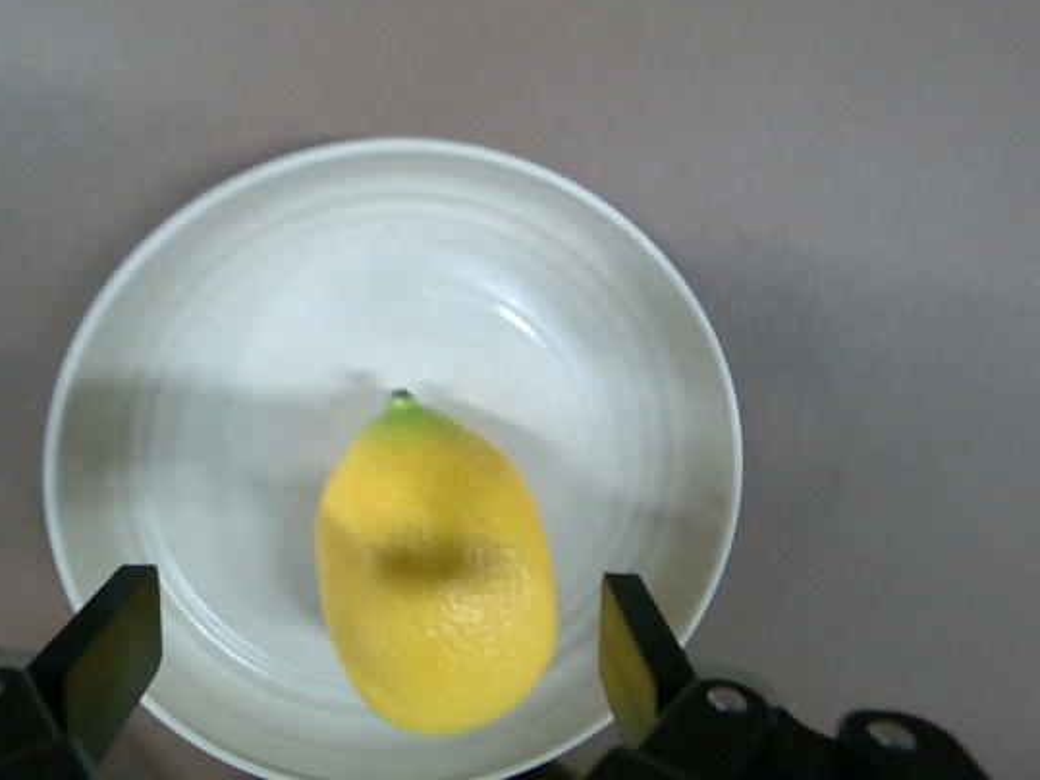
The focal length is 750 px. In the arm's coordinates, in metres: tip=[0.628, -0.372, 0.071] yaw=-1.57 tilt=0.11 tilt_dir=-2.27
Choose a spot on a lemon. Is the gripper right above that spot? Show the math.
Lemon: at (435, 572)
Where the gripper would land: (380, 573)
Error right in the image: about 0.013 m
Error up in the image: about 0.001 m
Image right, in the arm's axes = (cos(yaw), sin(yaw)) = (cos(-1.57), sin(-1.57)) = (0.001, -1.000)
Image up, in the arm's axes = (-sin(yaw), cos(yaw)) = (1.000, 0.001)
Move = error right * image right + error up * image up = 0.013 * (0.001, -1.000) + 0.001 * (1.000, 0.001) = (0.001, -0.013) m
Goal = tip + move = (0.628, -0.372) + (0.001, -0.013) = (0.629, -0.385) m
Length of the move = sqrt(0.001^2 + (-0.013)^2) = 0.013 m
Lined up (within 0.02 m)? 0.013 < 0.02, so yes
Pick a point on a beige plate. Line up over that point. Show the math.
Beige plate: at (290, 298)
Where the gripper would land: (380, 573)
Error right in the image: about -0.023 m
Error up in the image: about 0.061 m
Image right, in the arm's axes = (cos(yaw), sin(yaw)) = (cos(-1.57), sin(-1.57)) = (0.001, -1.000)
Image up, in the arm's axes = (-sin(yaw), cos(yaw)) = (1.000, 0.001)
Move = error right * image right + error up * image up = -0.023 * (0.001, -1.000) + 0.061 * (1.000, 0.001) = (0.061, 0.023) m
Goal = tip + move = (0.628, -0.372) + (0.061, 0.023) = (0.689, -0.349) m
Length of the move = sqrt(0.061^2 + 0.023^2) = 0.065 m
Lined up to begin with (within 0.02 m)? 0.065 >= 0.02, so no
